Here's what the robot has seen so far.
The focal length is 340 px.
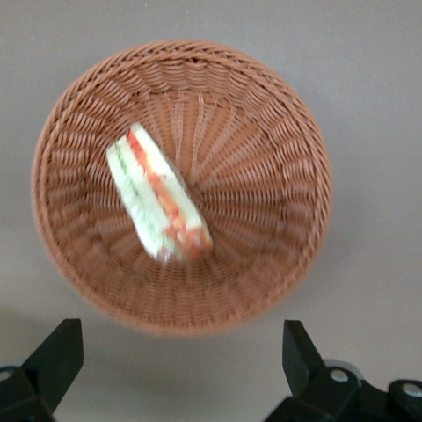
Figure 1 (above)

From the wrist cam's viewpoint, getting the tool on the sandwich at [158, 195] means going up.
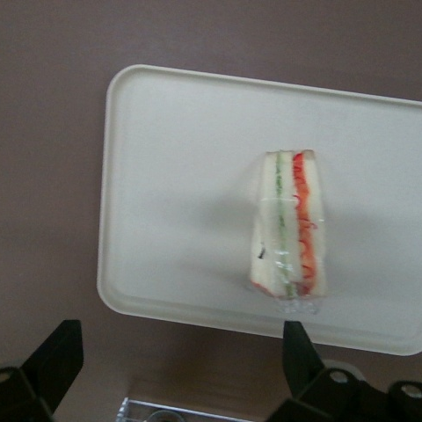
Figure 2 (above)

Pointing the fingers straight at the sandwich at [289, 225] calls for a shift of 8.1 cm right and 2.1 cm up.
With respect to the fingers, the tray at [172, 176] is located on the left.
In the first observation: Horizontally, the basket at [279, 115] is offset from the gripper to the right.
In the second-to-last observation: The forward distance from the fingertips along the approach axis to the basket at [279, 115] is 18.7 cm.
